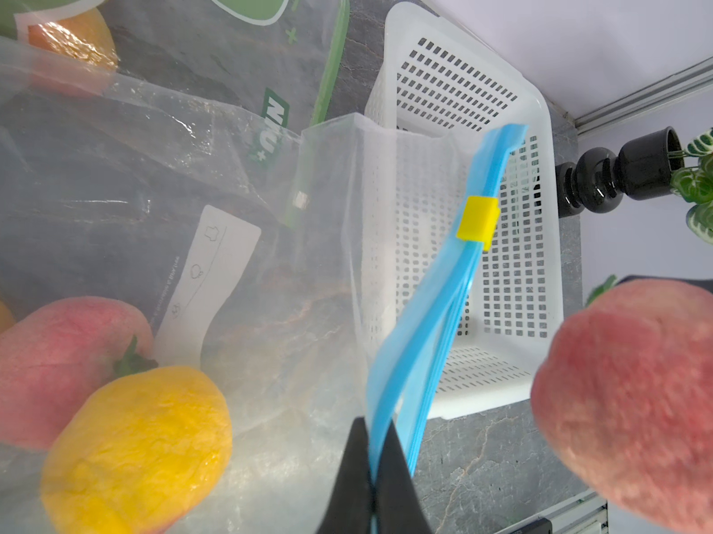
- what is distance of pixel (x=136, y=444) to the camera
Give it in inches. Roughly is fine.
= 5
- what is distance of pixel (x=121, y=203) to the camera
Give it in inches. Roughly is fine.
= 9
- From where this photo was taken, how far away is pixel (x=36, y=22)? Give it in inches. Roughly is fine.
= 7
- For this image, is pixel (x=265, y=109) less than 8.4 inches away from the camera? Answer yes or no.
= No.
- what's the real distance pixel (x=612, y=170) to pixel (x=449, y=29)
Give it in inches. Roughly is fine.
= 14
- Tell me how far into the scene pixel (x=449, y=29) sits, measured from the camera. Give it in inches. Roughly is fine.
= 12
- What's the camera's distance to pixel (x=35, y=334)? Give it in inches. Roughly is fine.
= 6
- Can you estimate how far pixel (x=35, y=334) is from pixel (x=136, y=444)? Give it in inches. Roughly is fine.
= 3
